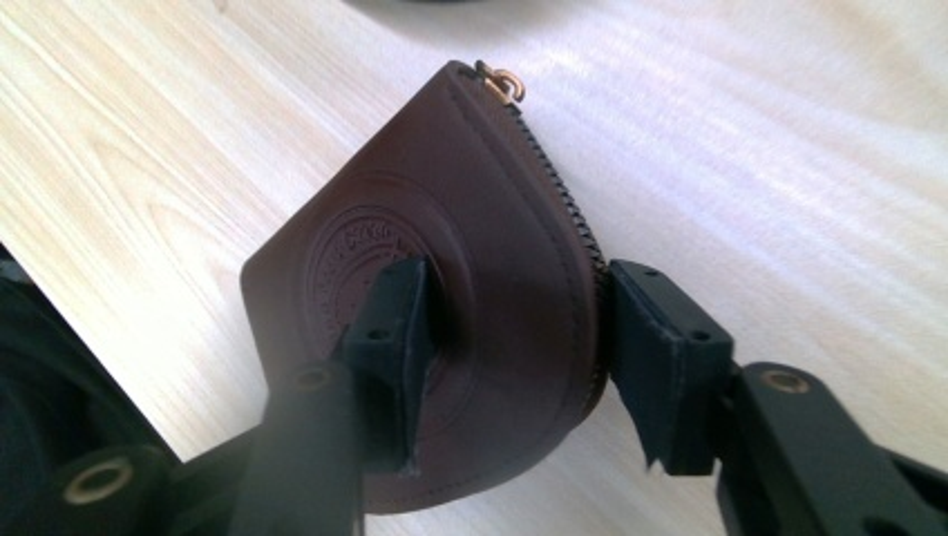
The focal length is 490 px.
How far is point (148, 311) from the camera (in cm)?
19.4
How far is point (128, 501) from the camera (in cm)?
5.1
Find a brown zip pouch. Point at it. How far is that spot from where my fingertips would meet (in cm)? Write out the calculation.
Where the fingertips would meet: at (511, 296), depth ≈ 11.2 cm
Brown zip pouch: at (448, 195), depth ≈ 10.3 cm
Ahead = object depth - fingertip depth = 10.3 - 11.2 = -0.9 cm
Right of the fingertips ≈ -1.4 cm
Down from the fingertips ≈ -2.2 cm
Straight-line distance = sqrt(ahead^2 + right^2 + down^2) = sqrt((-0.9)^2 + (-1.4)^2 + (-2.2)^2) = 2.8 cm
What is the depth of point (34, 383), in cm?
24.7
